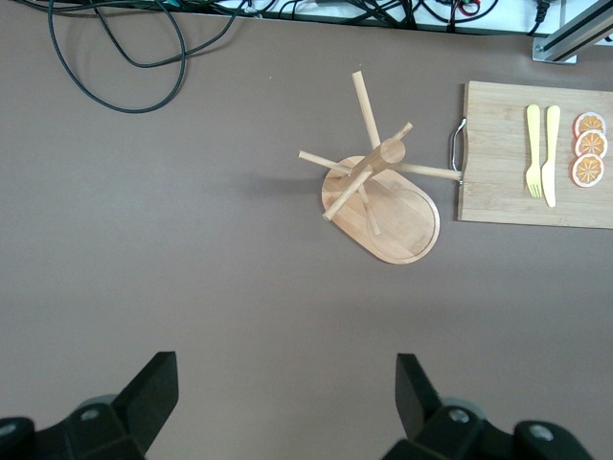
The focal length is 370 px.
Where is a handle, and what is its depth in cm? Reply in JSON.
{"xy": [552, 110], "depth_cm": 63.5}
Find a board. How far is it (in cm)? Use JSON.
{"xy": [494, 195], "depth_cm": 63.7}
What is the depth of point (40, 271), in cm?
61.1
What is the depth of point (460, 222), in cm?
65.1
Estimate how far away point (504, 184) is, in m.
0.638
